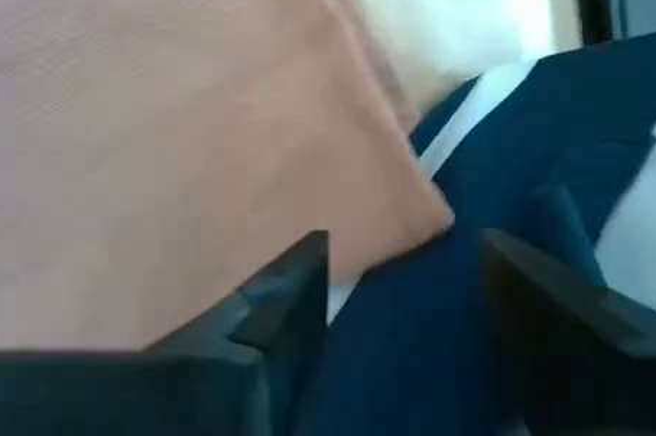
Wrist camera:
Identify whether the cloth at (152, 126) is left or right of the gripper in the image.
left
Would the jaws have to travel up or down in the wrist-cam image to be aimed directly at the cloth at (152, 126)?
up
